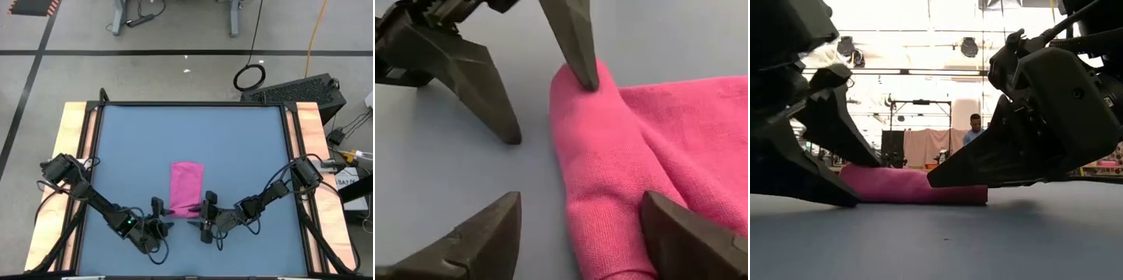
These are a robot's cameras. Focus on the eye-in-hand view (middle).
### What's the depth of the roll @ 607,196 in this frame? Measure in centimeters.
11.4 cm.

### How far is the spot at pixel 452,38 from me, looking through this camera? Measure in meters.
0.155 m.

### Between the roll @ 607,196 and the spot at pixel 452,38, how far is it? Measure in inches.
4.3 in.

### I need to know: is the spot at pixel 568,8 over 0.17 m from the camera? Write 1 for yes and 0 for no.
0

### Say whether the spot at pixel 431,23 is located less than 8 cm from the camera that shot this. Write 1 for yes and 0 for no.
0

